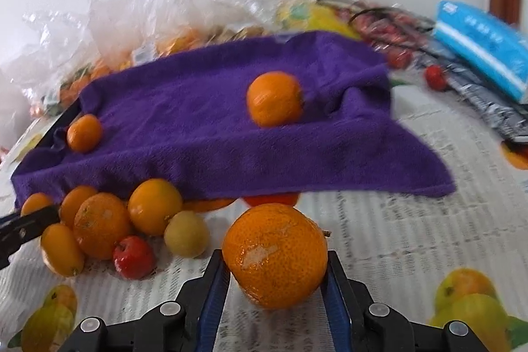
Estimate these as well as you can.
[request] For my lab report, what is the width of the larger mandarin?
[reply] Around 37 millimetres
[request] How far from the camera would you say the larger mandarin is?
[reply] Around 92 millimetres
